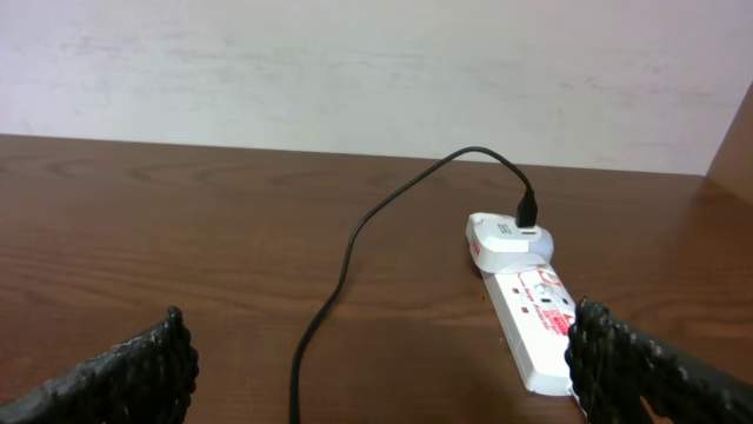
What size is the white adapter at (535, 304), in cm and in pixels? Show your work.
Real span ≈ 15.0 cm
Edge pixels: (499, 216), (569, 387)
Span in the image = √((569 − 499)² + (387 − 216)²) = 185 px
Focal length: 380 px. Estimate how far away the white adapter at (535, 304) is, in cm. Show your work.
Depth = focal length × real span ÷ span in the image = 380 × 15.0 ÷ 185 = 30.8 cm
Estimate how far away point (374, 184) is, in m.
0.53
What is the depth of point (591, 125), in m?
0.59
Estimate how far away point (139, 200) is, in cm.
45.8
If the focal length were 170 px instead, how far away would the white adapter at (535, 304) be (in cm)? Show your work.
Depth = focal length × real span ÷ span in the image = 170 × 15.0 ÷ 185 = 13.8 cm
